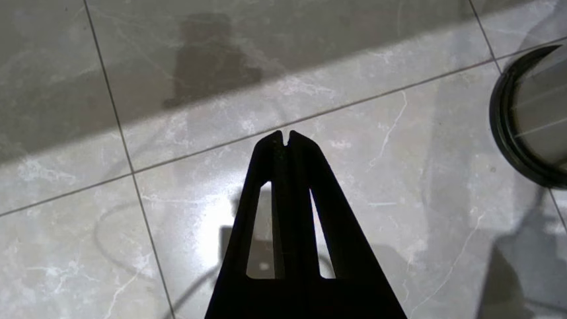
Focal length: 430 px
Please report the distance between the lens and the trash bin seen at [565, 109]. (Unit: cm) Approx. 59 cm.
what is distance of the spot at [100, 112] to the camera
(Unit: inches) Approx. 26 in.
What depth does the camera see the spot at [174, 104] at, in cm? Approx. 68 cm.
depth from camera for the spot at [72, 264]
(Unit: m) Approx. 0.62 m.
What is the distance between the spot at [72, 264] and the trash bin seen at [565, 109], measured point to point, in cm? Approx. 72 cm.
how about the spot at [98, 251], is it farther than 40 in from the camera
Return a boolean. False
